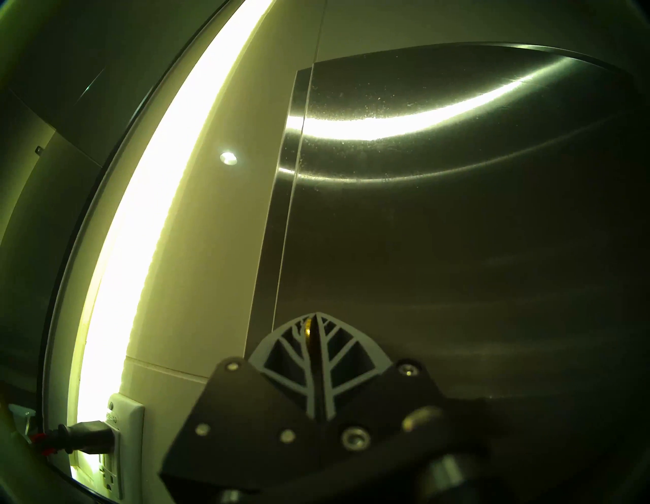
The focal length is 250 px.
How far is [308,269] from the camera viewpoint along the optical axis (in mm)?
154

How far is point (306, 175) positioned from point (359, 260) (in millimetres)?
85

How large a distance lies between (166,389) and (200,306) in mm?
64

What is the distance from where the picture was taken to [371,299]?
0.426ft

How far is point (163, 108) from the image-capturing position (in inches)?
9.98

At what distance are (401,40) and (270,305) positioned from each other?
305 millimetres

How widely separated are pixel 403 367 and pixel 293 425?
38mm

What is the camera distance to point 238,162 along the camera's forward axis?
22.9cm

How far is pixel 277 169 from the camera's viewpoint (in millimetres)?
204

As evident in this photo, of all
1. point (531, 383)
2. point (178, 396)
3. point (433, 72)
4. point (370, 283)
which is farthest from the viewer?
point (433, 72)

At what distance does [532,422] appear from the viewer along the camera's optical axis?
0.08m

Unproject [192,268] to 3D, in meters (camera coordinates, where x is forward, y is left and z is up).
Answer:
(0.195, 0.104, -0.015)

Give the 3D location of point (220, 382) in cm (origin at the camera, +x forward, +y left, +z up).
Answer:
(6.7, 2.9, -3.8)

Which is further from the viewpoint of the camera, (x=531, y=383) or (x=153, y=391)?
(x=153, y=391)

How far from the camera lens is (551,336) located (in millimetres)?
91

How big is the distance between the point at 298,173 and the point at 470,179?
0.12 meters

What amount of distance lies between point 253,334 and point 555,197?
0.641 ft

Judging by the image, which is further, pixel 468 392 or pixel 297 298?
pixel 297 298

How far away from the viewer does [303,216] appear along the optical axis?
0.568 feet

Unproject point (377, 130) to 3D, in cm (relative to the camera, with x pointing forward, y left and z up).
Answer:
(18.2, -4.3, 9.1)

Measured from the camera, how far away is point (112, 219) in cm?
20.5

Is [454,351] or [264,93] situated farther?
[264,93]

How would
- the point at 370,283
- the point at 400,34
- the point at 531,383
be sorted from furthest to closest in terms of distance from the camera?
the point at 400,34, the point at 370,283, the point at 531,383
